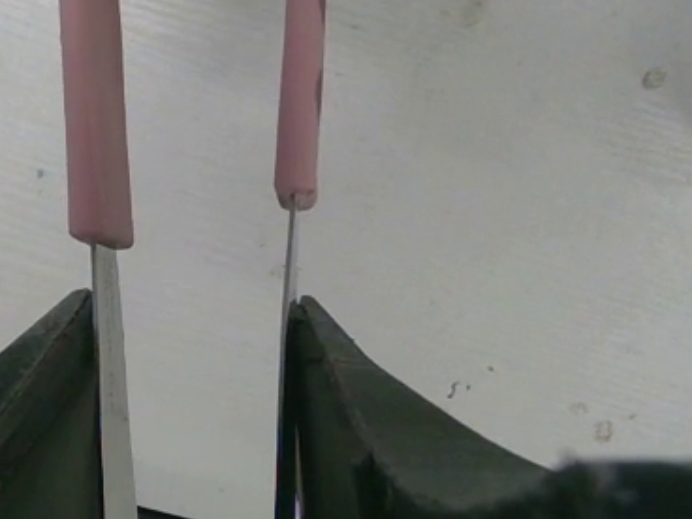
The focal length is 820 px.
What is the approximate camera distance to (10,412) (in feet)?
0.280

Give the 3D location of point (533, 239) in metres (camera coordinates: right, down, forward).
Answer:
(0.060, -0.007, 0.278)

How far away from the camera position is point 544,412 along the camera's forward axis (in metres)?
0.325

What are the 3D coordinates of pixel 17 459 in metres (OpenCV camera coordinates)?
(-0.033, 0.020, 0.079)

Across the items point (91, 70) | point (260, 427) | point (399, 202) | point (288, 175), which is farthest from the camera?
point (260, 427)

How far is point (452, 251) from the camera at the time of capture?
279 mm

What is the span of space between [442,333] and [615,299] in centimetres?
5.9

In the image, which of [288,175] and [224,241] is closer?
[288,175]

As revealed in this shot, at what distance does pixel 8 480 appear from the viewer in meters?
0.077

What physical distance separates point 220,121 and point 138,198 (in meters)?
0.039

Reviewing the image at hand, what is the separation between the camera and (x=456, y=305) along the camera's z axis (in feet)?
0.959

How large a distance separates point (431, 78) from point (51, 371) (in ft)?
0.556

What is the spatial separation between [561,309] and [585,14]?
105mm

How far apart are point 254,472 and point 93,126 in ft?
0.796

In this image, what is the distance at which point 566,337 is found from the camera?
304 mm

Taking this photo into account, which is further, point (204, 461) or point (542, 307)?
point (204, 461)

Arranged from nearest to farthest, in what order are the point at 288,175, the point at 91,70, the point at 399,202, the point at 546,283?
the point at 91,70, the point at 288,175, the point at 399,202, the point at 546,283

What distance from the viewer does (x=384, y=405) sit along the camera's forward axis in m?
0.094

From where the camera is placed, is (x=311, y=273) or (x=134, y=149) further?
(x=311, y=273)

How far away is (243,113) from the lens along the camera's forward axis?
0.244 metres

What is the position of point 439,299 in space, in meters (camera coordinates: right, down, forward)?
(0.031, 0.014, 0.290)

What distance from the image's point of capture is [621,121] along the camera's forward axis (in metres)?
0.255

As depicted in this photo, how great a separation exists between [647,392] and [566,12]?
0.505ft
